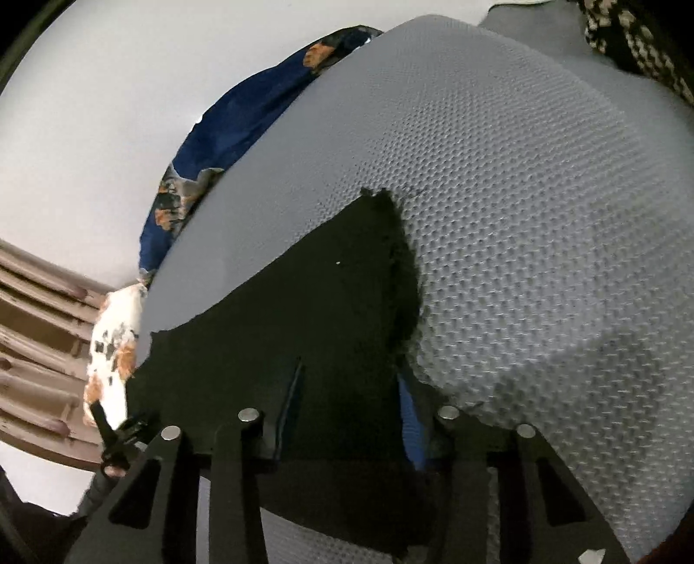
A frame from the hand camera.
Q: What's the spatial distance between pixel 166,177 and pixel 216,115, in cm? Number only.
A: 21
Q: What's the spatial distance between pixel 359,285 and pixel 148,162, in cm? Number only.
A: 73
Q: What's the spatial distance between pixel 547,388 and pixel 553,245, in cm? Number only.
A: 6
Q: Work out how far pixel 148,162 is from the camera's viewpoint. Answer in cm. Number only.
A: 50
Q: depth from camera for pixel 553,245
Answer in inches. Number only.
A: 4
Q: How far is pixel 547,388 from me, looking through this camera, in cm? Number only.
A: 8
